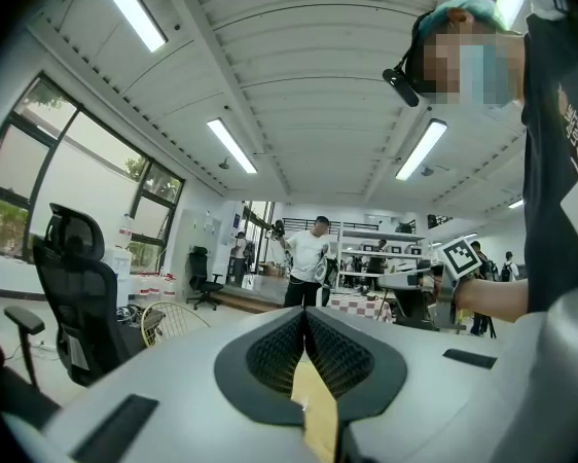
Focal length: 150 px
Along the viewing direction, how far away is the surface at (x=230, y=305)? Looks like 323 cm.
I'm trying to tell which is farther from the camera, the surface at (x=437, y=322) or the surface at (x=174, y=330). The surface at (x=174, y=330) is the farther one.
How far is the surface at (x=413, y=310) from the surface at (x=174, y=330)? Roughly 261 cm.
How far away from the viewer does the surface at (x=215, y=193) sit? 449 cm or so.
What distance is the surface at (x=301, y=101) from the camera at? 162 cm.
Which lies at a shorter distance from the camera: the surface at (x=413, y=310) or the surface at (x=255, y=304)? It looks like the surface at (x=413, y=310) is nearer.
